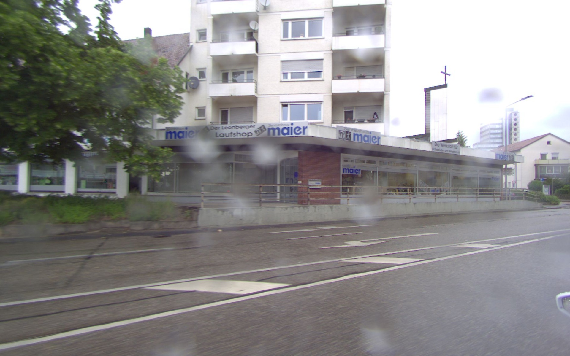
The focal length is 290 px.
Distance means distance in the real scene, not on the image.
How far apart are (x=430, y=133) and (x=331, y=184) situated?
136 feet

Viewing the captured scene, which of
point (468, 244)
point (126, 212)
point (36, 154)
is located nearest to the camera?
point (468, 244)

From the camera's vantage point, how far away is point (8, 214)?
29.2 feet

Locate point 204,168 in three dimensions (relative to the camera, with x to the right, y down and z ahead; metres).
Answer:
(-4.65, -0.65, 16.42)

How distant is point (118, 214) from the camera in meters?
10.3

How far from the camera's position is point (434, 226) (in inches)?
427

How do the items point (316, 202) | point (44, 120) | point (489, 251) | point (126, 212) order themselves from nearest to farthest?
point (489, 251), point (44, 120), point (126, 212), point (316, 202)

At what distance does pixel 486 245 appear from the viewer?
7101 mm

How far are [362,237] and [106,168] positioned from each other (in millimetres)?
21668

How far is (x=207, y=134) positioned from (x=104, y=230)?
645 cm

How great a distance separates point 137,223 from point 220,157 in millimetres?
6687

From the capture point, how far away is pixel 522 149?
56.3 metres

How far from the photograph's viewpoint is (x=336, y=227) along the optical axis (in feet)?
44.8

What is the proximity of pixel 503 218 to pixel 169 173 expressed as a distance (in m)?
17.5

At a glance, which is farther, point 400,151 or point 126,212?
point 400,151

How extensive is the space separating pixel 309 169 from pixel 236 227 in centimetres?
569

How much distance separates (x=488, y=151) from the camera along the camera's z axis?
846 inches

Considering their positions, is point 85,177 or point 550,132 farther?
point 550,132

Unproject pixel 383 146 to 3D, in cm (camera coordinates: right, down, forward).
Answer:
(547, -187, 1666)

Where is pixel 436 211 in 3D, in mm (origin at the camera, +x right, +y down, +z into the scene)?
(9052, 1802, 17758)

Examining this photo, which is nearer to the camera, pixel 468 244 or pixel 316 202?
pixel 468 244

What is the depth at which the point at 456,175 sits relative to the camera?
24.3 meters

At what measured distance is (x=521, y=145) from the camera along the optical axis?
56.3m
